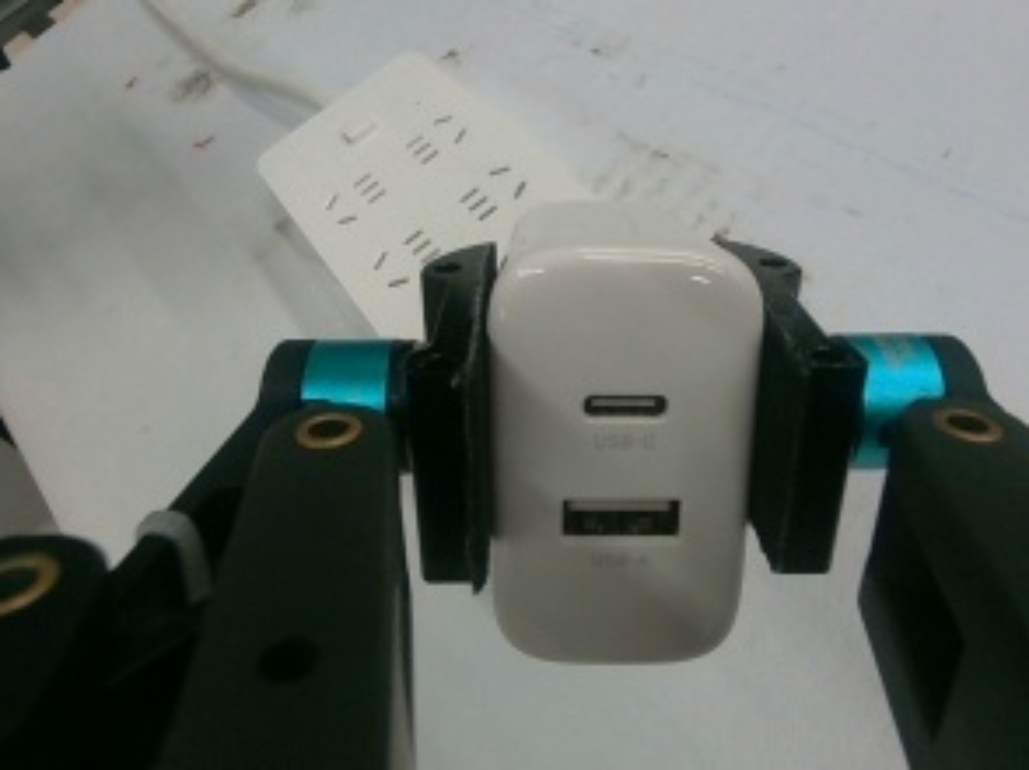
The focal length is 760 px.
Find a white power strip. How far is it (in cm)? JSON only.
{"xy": [404, 176], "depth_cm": 28.8}
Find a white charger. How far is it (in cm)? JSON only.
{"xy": [628, 306], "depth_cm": 9.2}
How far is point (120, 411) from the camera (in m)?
0.308
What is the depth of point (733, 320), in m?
0.092
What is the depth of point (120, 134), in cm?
41.8
